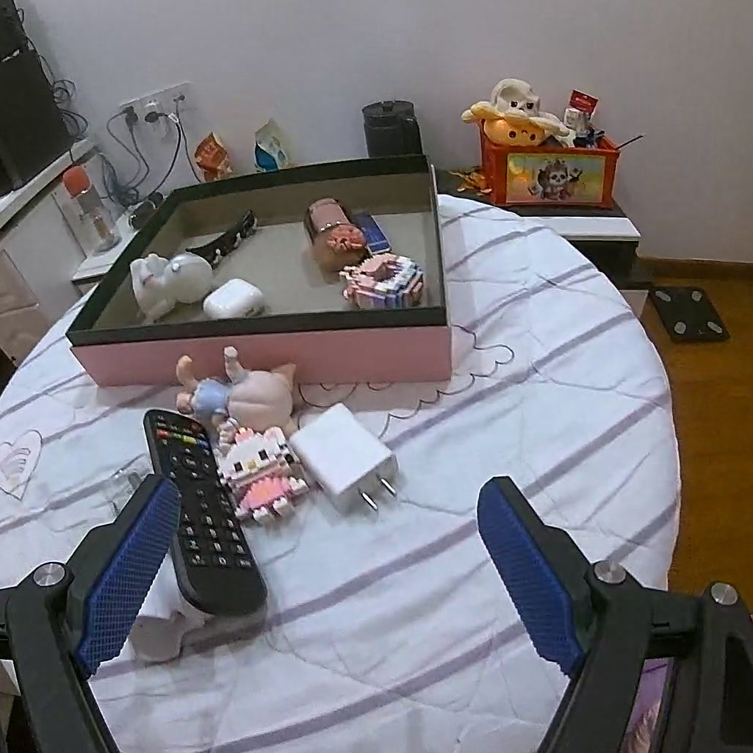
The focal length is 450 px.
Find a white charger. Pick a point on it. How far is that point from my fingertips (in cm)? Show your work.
Where the fingertips would meet: pixel (329, 488), depth ≈ 12.9 cm
White charger: pixel (352, 465), depth ≈ 23.3 cm
Forward = object depth - fingertip depth = 23.3 - 12.9 = 10.4 cm
Right of the fingertips ≈ 1.3 cm
Down from the fingertips ≈ 1.6 cm
Total distance = sqrt(forward^2 + right^2 + down^2) = sqrt(10.4^2 + 1.3^2 + 1.6^2) = 10.6 cm
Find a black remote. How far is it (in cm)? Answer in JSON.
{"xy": [217, 574], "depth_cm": 18.9}
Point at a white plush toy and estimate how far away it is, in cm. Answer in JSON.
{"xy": [164, 283], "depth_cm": 36.0}
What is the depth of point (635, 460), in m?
0.210
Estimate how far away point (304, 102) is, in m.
1.074
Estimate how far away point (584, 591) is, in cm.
6.6
